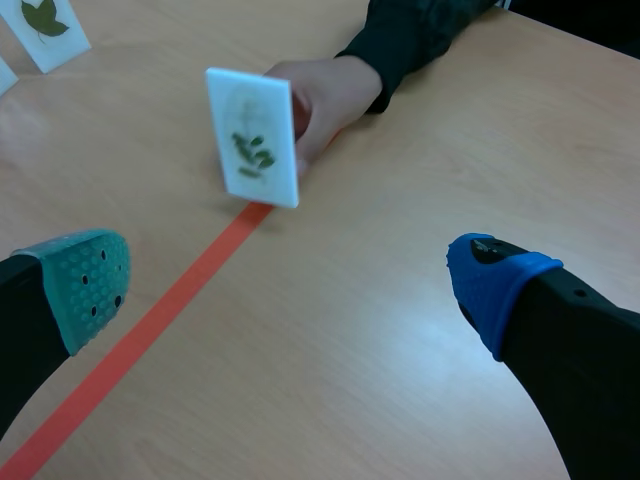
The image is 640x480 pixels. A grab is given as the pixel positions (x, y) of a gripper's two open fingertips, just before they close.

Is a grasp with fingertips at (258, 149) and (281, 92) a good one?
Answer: Yes

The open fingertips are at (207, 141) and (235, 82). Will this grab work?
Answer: Yes

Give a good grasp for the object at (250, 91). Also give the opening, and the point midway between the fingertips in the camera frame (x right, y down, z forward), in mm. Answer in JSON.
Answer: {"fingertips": [[199, 105], [306, 130]], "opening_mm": 82, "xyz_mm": [-53, -86, 280]}

